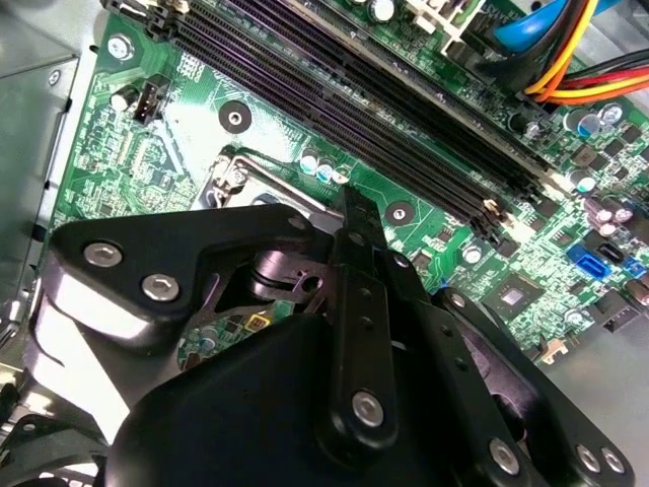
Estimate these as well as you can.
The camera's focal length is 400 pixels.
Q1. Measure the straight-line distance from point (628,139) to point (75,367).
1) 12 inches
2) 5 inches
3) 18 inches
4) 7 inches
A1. 4

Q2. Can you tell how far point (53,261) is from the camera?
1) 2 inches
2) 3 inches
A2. 2

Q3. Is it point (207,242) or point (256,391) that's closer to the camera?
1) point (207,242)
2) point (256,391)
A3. 2

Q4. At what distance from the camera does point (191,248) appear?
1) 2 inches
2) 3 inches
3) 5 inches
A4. 2

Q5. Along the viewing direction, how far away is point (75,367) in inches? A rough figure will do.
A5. 3 inches

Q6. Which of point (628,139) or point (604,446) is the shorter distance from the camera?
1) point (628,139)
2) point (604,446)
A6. 2

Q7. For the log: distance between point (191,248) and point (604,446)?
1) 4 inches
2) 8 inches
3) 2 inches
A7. 1

